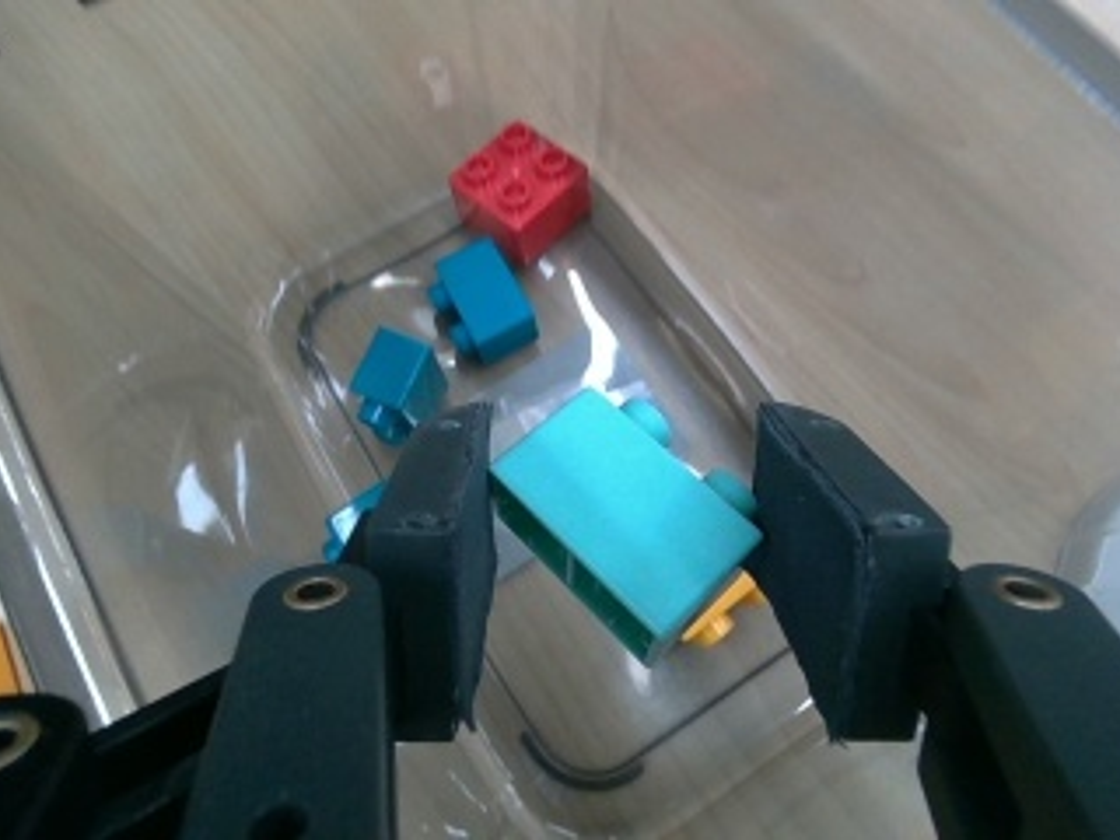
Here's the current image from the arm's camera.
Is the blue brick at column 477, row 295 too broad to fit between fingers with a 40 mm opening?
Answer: no
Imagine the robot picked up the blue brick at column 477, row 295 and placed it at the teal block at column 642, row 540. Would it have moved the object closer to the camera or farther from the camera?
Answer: closer
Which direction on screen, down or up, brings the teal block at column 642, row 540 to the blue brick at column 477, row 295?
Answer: up
